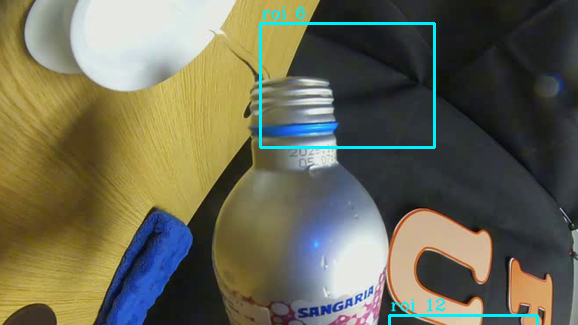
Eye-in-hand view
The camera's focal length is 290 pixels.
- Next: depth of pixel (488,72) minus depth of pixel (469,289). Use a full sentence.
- The depth gap between pixel (469,289) and the farther pixel (488,72) is 14.2cm.
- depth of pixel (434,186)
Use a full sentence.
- The distance between the lens and pixel (434,186) is 65.7cm.
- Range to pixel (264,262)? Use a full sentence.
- Relative to the camera, pixel (264,262) sits at a depth of 7.0cm.
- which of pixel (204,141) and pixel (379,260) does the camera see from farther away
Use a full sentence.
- Comparing how far pixel (204,141) and pixel (379,260) are from the camera, the farther is pixel (204,141).
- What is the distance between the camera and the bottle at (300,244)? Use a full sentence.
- From where the picture was taken, the bottle at (300,244) is about 7.0cm away.
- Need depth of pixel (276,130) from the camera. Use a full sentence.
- Along the camera's viewing axis, pixel (276,130) is 8.0cm out.
